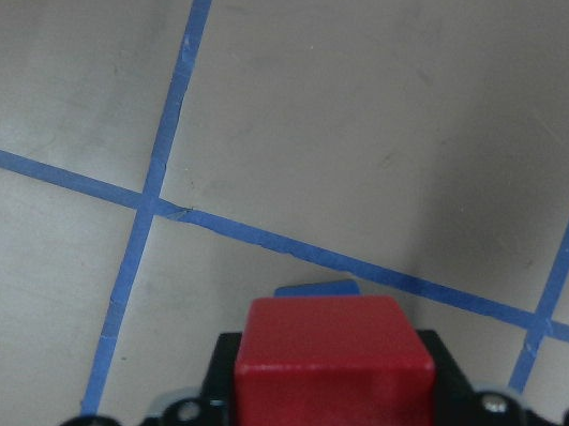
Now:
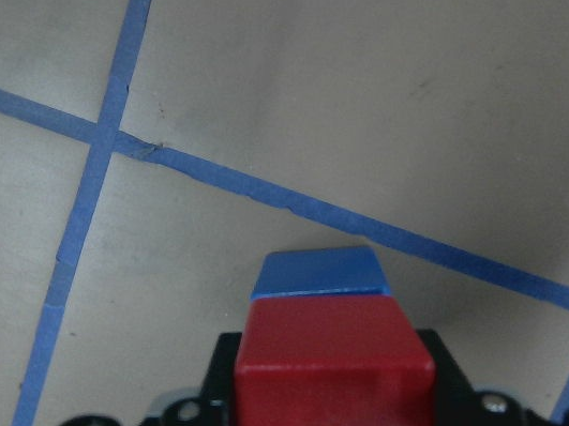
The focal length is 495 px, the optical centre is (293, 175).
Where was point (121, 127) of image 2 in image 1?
[161, 196]
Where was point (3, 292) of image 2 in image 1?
[68, 328]
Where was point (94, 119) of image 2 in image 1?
[140, 190]
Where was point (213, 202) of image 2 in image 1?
[233, 251]
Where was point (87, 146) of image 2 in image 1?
[134, 211]
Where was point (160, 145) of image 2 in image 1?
[191, 208]
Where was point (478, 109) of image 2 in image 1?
[429, 174]
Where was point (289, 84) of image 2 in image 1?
[288, 159]
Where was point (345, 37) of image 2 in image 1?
[328, 124]
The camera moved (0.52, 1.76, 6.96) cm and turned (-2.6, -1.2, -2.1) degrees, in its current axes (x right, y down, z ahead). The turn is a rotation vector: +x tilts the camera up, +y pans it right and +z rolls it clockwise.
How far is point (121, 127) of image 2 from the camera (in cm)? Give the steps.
Match in image 1: (161, 196)
Lens distortion: small
Without the rotation = (161, 196) rotated by (2.6, 1.2, 2.1) degrees = (172, 169)
Disparity in x = 172 - 121 = 51 px
Pixels from centre = 172 - 293 = -121 px
Depth = (focal length × move right - pixels from centre × move ahead) / disparity = (495 × 0.52 - (-121) × 6.96) / 51 = (257.4 - (-842.16)) / 51 = 1099.56 / 51 = 21.6 cm
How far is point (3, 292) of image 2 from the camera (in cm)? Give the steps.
Match in image 1: (68, 328)
Lens distortion: small
Without the rotation = (68, 328) rotated by (2.6, 1.2, 2.1) degrees = (78, 295)
Disparity in x = 78 - 3 = 75 px
Pixels from centre = 78 - 293 = -215 px
Depth = (focal length × move right - pixels from centre × move ahead) / disparity = (495 × 0.52 - (-215) × 6.96) / 75 = (257.4 - (-1496.4)) / 75 = 1753.8 / 75 = 23.4 cm
